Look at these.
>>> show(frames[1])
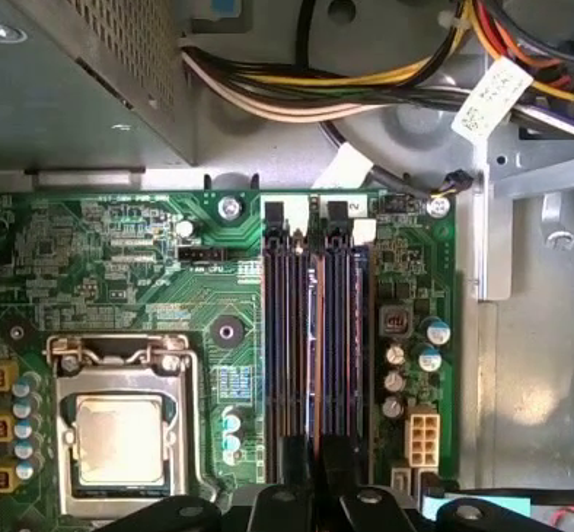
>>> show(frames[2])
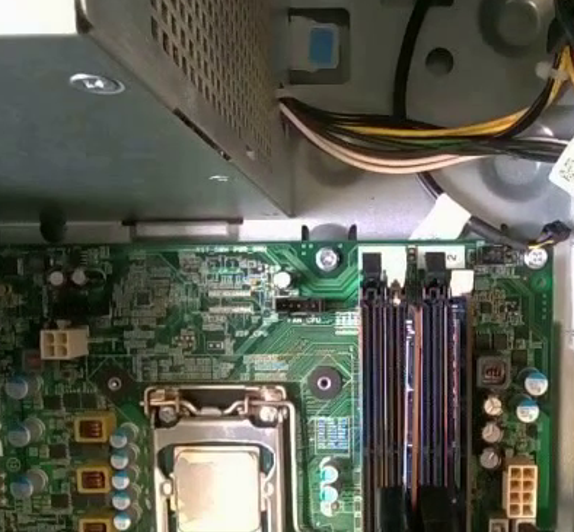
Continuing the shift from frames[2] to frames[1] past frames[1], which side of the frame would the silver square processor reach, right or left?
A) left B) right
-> A)
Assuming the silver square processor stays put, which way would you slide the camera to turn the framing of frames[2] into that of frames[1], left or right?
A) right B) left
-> A)
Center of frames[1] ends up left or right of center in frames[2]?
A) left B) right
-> B)
